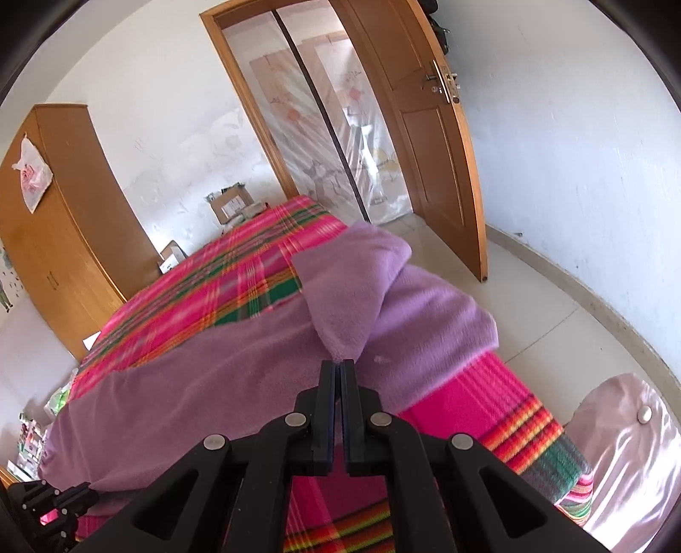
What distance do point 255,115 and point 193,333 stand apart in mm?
1413

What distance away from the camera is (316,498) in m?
0.106

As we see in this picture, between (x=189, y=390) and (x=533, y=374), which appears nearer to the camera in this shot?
(x=189, y=390)

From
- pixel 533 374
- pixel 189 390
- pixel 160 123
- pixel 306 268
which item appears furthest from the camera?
pixel 160 123

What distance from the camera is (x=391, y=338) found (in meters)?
0.170

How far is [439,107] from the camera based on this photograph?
757 mm

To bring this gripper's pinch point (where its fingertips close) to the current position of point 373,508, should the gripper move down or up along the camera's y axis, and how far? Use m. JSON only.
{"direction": "down", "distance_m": 0.064}

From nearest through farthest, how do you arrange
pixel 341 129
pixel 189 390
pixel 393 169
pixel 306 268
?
1. pixel 189 390
2. pixel 306 268
3. pixel 341 129
4. pixel 393 169

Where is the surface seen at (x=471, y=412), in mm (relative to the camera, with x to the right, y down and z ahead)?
(70, 60, 114)

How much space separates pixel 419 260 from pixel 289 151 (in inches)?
44.30

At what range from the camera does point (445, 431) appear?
0.112 m

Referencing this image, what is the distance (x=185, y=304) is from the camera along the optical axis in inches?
15.41

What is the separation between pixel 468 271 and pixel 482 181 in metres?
0.524

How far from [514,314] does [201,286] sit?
1.098 metres

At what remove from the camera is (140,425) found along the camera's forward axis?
166mm

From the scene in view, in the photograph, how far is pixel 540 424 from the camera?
0.295 feet

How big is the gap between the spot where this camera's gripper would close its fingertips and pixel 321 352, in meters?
0.046

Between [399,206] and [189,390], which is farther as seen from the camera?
[399,206]

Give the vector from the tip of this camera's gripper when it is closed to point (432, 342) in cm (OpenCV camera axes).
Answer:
(5.8, -0.9, 2.5)

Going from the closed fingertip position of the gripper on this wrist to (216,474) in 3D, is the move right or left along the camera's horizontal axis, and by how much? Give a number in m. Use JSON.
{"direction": "left", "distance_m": 0.034}

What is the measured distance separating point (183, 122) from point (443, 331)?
1699mm

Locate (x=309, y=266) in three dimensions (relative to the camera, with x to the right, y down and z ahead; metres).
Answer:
(-0.033, -0.037, 0.298)

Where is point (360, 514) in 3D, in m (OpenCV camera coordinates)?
(0.011, 0.105, 0.093)

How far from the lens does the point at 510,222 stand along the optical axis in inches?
43.29

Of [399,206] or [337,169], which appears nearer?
[337,169]

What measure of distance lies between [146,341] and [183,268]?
29.4 cm

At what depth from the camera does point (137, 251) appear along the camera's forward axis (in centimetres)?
122.1
